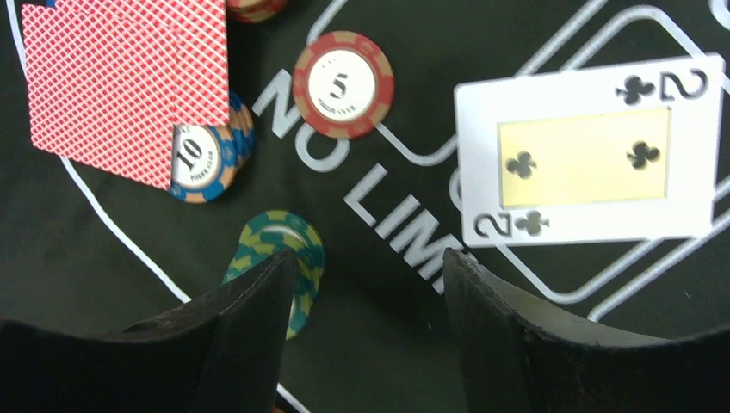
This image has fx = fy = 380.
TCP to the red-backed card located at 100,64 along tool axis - 6.7 cm
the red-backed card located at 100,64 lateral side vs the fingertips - left
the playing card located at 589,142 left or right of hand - right
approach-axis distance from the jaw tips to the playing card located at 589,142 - 2.8 cm
